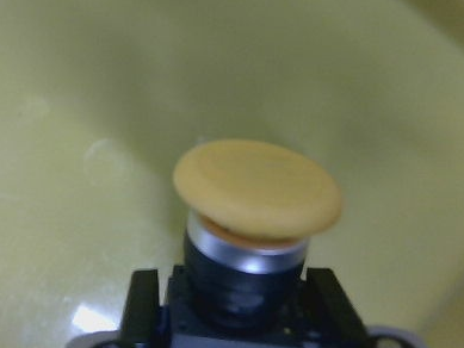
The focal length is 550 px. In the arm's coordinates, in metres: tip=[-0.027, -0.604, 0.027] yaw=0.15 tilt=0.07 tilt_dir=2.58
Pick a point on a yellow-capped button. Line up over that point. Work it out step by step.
Yellow-capped button: at (261, 191)
Spot straight below the gripper: (230, 272)
Error right in the picture ≈ 0.007 m
Error up in the picture ≈ 0.039 m
Picture right, in the arm's axes = (cos(yaw), sin(yaw)) = (cos(0.15), sin(0.15)) = (0.989, 0.149)
Picture up, in the arm's axes = (-sin(yaw), cos(yaw)) = (-0.149, 0.989)
Move = error right × picture right + error up × picture up = 0.007 × (0.989, 0.149) + 0.039 × (-0.149, 0.989) = (0.001, 0.040) m
Target = tip + move = (-0.027, -0.604) + (0.001, 0.040) = (-0.026, -0.564) m
Distance to move = √(0.001² + 0.040²) = 0.040 m
Already lined up (within 0.02 m)? 0.040 ≥ 0.02, so no
